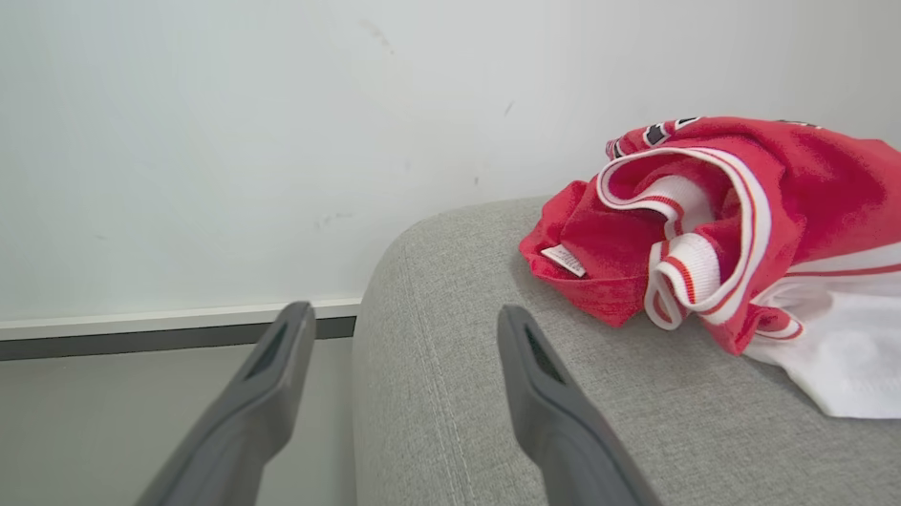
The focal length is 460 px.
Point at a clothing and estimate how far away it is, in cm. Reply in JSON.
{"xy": [776, 228], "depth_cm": 16.9}
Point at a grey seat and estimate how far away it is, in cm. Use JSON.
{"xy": [822, 505], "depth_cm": 15.0}
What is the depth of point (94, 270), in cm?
59.7
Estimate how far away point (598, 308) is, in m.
0.23
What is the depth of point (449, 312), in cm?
26.8
